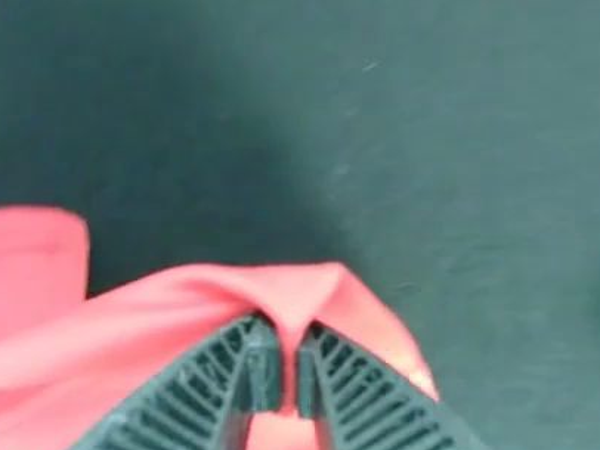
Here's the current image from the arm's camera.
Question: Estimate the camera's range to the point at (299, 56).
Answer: Roughly 9.7 inches.

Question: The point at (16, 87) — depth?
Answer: Roughly 10.1 inches.

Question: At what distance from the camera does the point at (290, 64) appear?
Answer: Roughly 9.7 inches.

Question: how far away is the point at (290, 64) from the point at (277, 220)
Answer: Roughly 2.3 inches.

